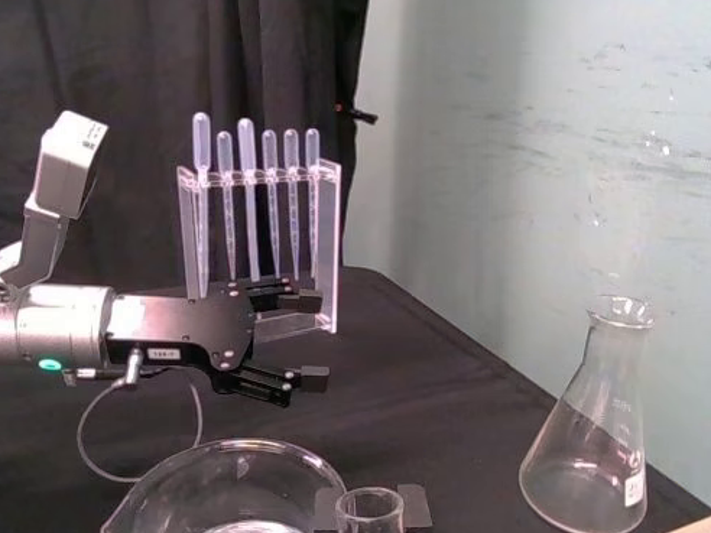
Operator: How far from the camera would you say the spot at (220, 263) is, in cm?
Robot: 104.1
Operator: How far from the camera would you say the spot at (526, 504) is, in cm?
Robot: 39.9
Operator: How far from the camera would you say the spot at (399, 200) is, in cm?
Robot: 132.8
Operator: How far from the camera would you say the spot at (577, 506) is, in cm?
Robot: 37.0
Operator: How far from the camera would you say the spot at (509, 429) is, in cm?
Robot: 48.4
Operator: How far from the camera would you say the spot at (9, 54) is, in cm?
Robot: 102.3
